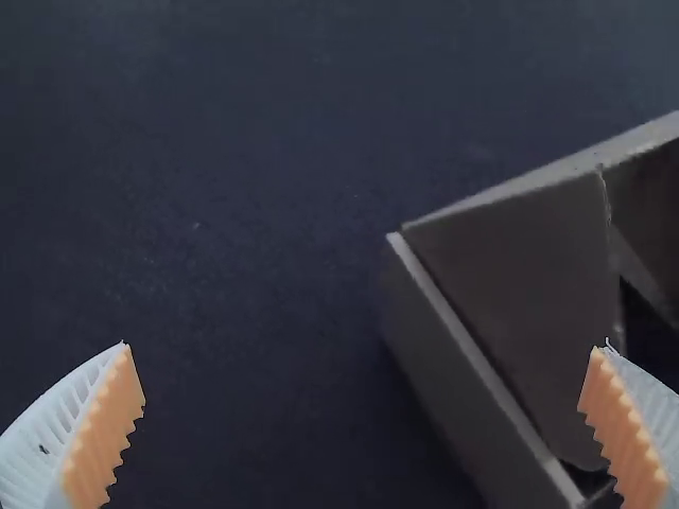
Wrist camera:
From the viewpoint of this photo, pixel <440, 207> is 0.35 metres away.
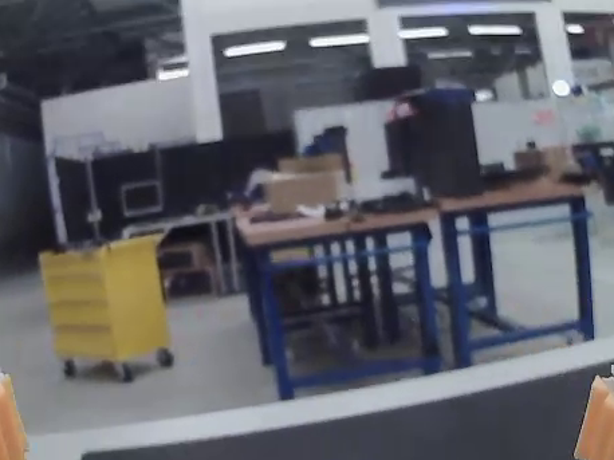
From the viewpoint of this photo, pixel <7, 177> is 10.09 metres away.
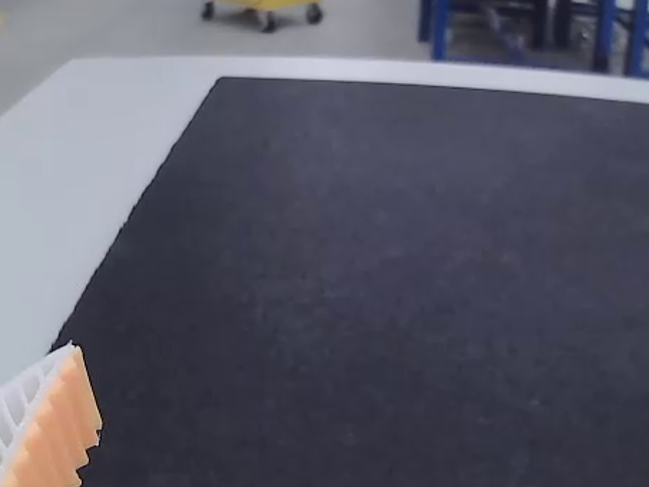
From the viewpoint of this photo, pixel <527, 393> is 0.43 metres away.
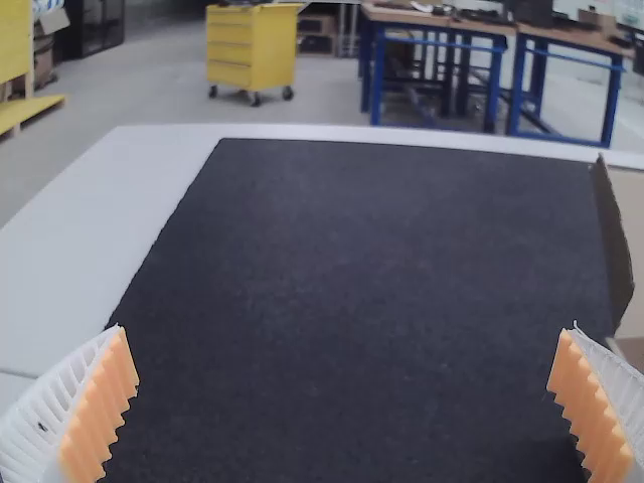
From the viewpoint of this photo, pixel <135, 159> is 0.86 metres away.
